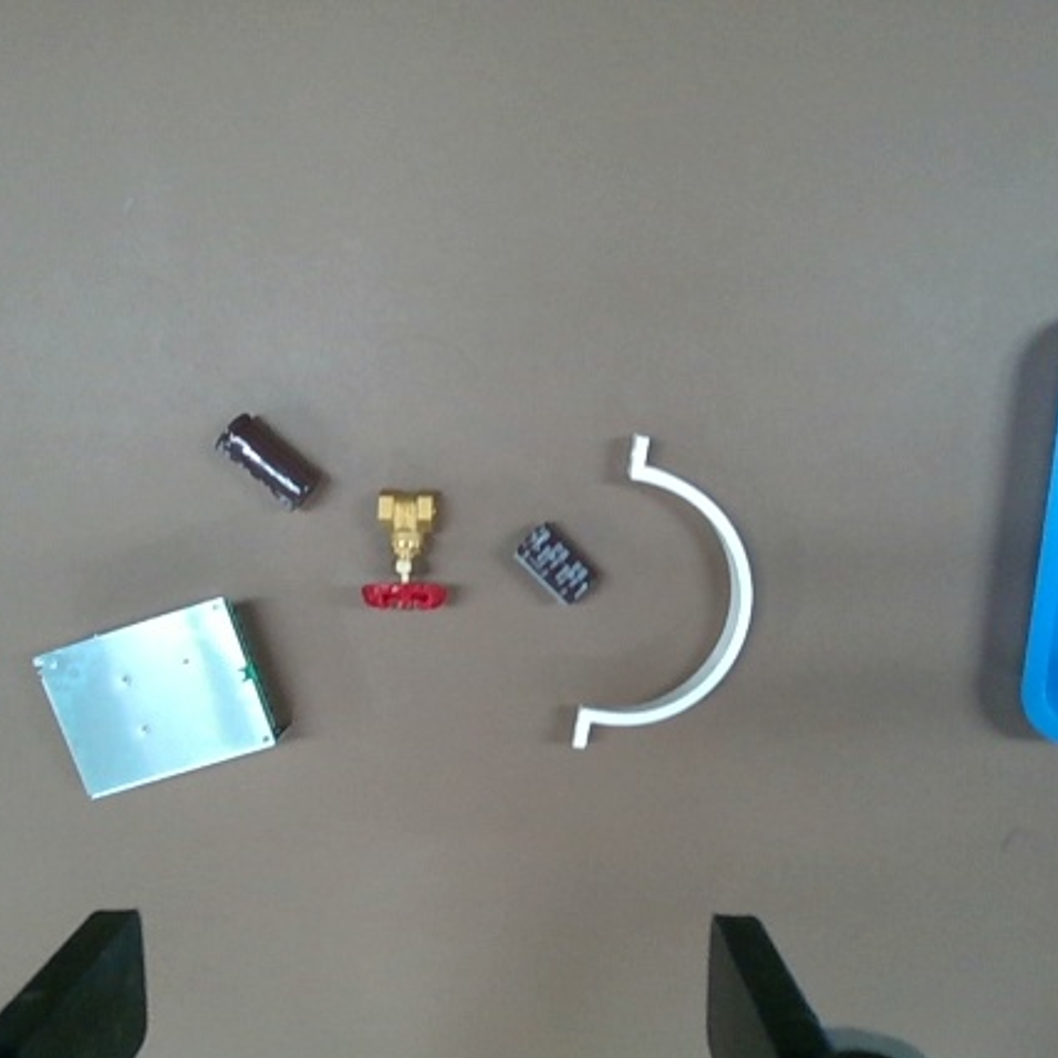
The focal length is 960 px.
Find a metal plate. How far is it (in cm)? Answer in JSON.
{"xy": [159, 692], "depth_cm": 60.0}
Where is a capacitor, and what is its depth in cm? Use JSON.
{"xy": [271, 464], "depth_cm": 58.8}
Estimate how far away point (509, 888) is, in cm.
65.6
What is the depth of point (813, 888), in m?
0.647
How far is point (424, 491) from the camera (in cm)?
61.0
